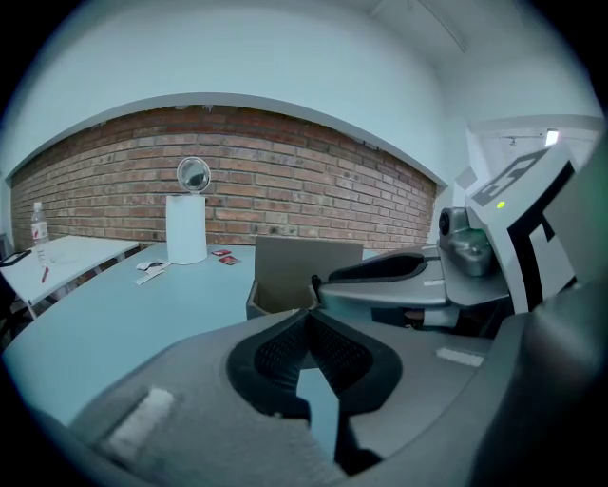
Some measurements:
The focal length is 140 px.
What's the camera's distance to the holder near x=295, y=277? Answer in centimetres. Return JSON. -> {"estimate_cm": 18.6}
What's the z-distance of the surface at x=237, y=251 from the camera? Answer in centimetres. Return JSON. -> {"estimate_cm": 55.2}
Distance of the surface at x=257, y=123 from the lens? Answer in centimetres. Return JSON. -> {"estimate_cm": 52.9}
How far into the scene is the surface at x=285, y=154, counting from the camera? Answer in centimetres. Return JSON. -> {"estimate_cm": 61.0}
